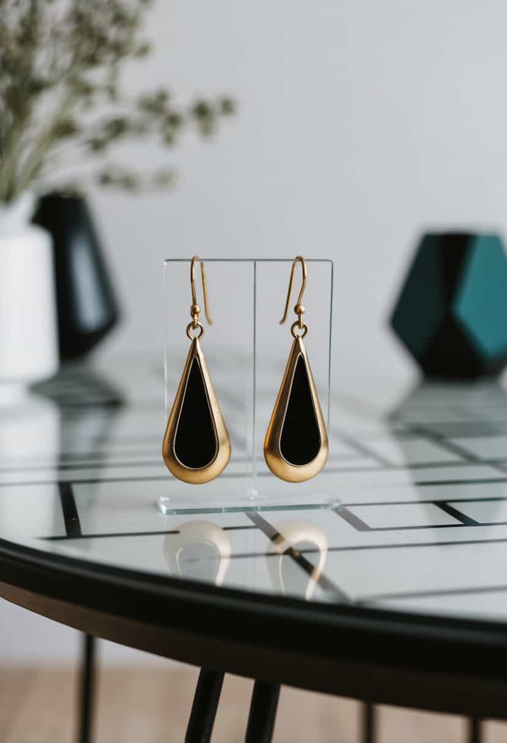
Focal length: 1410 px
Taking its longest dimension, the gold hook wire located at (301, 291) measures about 0.7 inches.
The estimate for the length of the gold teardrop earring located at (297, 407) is 2.2 inches.
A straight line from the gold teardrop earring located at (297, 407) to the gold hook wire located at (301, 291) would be 1.3 inches long.
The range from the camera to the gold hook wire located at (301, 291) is 14.4 inches.
